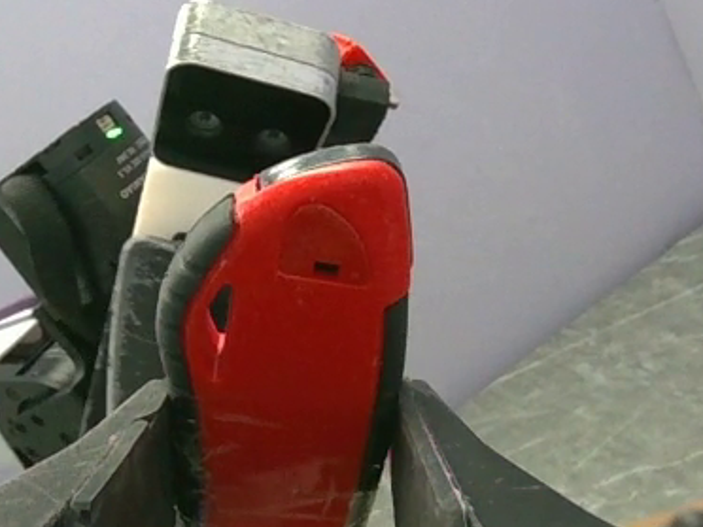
- What's the distance from my viewpoint to the point at <120, 342>, in centimetres?
- 19.6 centimetres
- What's the camera's distance to the point at <344, 416>, in centimetres?
- 13.0 centimetres
- what is distance of the point at <48, 67> to the camera
(Unit: centimetres)
- 70.8 centimetres
